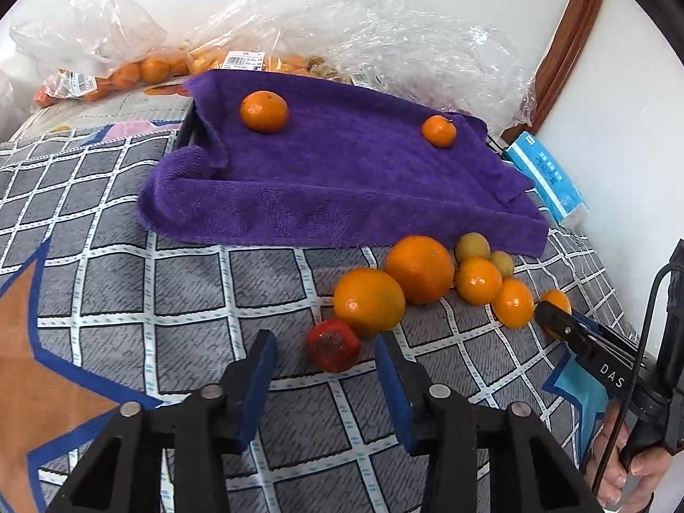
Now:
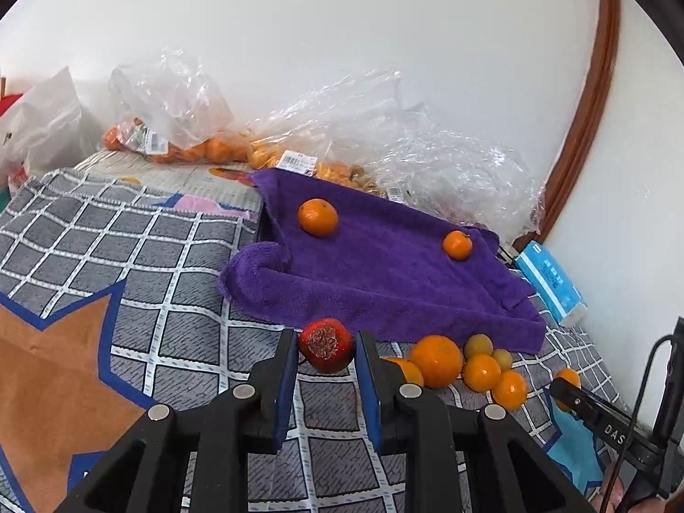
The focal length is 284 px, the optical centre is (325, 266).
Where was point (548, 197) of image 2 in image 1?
[539, 89]
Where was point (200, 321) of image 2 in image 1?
[119, 262]
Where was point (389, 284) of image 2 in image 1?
[357, 176]
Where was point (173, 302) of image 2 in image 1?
[92, 246]
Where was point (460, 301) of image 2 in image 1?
[446, 193]
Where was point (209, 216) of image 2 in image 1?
[139, 137]
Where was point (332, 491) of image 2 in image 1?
[290, 459]
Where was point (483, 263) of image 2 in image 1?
[471, 151]
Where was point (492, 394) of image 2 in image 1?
[492, 308]
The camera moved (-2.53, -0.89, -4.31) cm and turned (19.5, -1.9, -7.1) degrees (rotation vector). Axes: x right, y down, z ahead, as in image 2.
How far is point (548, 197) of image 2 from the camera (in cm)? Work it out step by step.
Same point in image 1: (539, 89)
Lens distortion: too large to triangulate
Estimated depth ≈ 56.0 cm
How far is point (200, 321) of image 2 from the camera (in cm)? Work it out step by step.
Same point in image 1: (119, 262)
Lens distortion: too large to triangulate
Estimated depth ≈ 15.9 cm
